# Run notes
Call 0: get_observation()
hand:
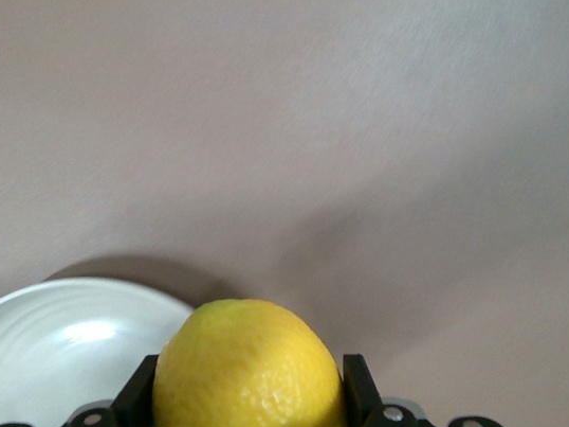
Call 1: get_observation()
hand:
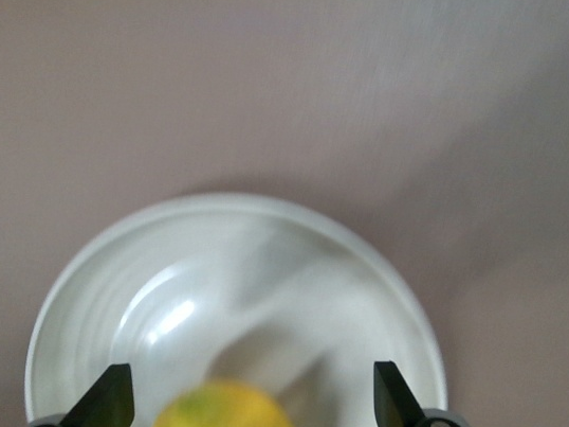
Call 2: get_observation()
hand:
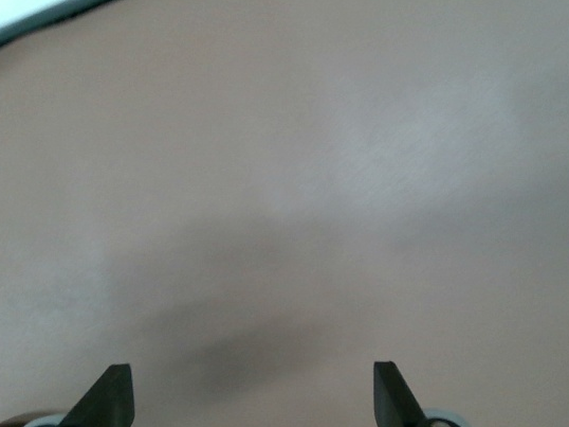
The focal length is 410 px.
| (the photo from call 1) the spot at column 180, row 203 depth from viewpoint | 195mm |
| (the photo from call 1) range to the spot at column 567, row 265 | 195mm |
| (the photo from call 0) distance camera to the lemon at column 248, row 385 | 117mm |
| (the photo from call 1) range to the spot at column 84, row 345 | 206mm |
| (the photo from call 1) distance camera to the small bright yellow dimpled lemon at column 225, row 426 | 170mm |
